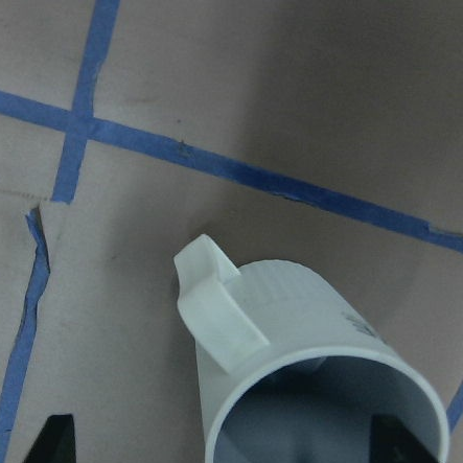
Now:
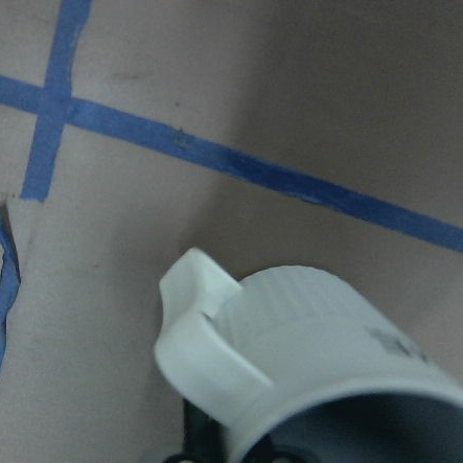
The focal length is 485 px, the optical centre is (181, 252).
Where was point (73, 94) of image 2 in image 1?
[95, 115]
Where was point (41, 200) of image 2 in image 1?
[68, 202]
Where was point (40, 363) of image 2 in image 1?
[65, 345]
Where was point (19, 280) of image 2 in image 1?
[48, 271]
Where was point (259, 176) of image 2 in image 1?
[248, 178]
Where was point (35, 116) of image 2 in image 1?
[63, 133]
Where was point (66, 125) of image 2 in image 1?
[89, 141]
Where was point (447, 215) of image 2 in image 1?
[408, 209]
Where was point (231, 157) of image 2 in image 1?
[224, 163]
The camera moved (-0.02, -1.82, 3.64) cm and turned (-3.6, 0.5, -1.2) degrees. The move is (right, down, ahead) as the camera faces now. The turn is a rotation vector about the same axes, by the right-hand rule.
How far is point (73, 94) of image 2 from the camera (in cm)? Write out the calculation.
In image 1: (95, 115)
Lens distortion: small
Corrected for the turn = (95, 115) rotated by (3.6, -0.5, 1.2) degrees = (92, 79)
Parallax in x = 92 - 73 = 19 px
Pixels from centre = 92 - 181 = -89 px
Depth = (focal length × move right - pixels from centre × move ahead) / parallax = (485 × (-0.02) - (-89) × 3.64) / 19 = (-9.7 - (-323.96)) / 19 = 314.26 / 19 = 16.5 cm
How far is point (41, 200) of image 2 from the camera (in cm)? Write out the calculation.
In image 1: (68, 202)
Lens distortion: small
Corrected for the turn = (68, 202) rotated by (3.6, -0.5, 1.2) degrees = (64, 168)
Parallax in y = 168 - 200 = -32 px
Pixels from centre = 168 - 252 = -84 px
Depth = (focal length × move down - pixels from centre × move ahead) / parallax = (485 × (-1.82) - (-84) × 3.64) / (-32) = (-882.7 - (-305.76)) / (-32) = -576.94 / (-32) = 18.0 cm
